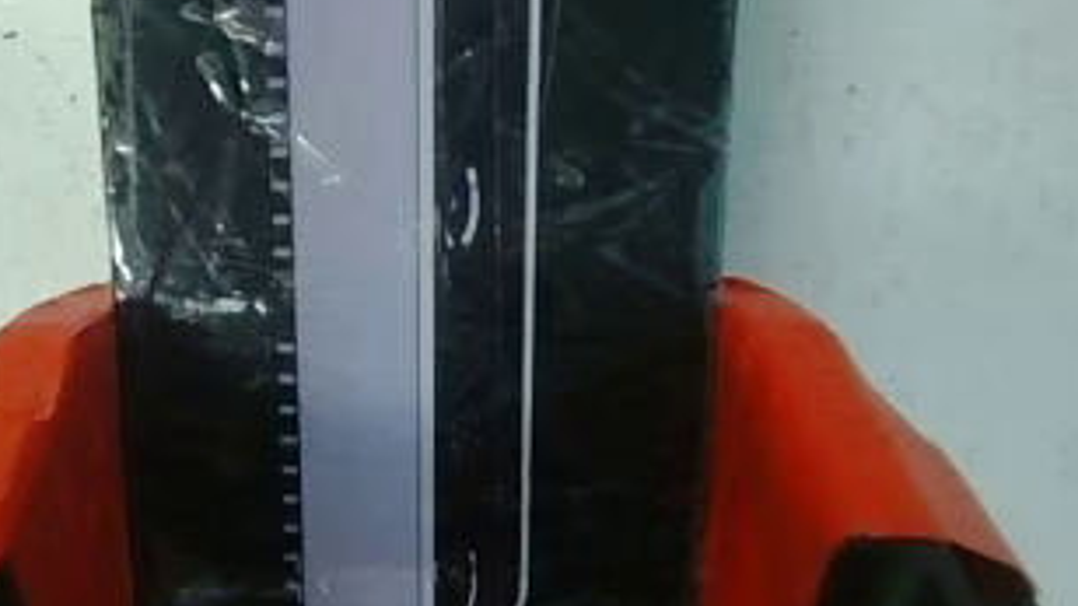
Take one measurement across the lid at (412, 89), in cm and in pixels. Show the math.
Actual size: about 6.0 cm
Opposite edges: (103, 89), (726, 89)
Size in the image = 726 - 103 = 623 px
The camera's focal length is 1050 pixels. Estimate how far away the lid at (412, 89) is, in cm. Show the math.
Depth = focal length * actual size / size in the image = 1050 * 6.0 / 623 = 10.1 cm
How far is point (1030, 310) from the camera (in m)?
0.14
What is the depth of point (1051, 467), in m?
0.14
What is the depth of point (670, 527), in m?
0.11
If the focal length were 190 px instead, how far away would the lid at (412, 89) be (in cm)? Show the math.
Depth = focal length * actual size / size in the image = 190 * 6.0 / 623 = 1.8 cm
